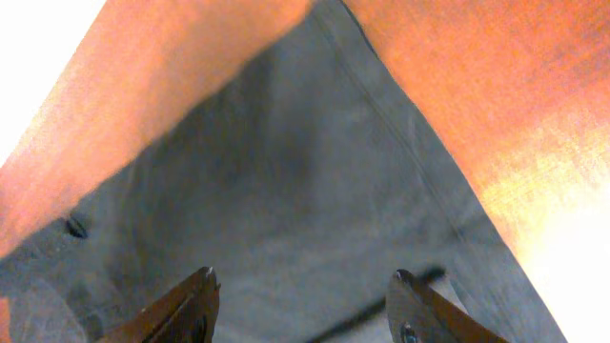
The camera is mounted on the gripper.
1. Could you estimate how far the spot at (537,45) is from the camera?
18.7 cm
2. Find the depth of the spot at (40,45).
42.4 cm
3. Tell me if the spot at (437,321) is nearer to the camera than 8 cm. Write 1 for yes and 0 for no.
1
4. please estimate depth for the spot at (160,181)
34.6 cm
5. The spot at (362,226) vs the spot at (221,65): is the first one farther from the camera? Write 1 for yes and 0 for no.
0
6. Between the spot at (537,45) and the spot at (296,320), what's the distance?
26.6 cm
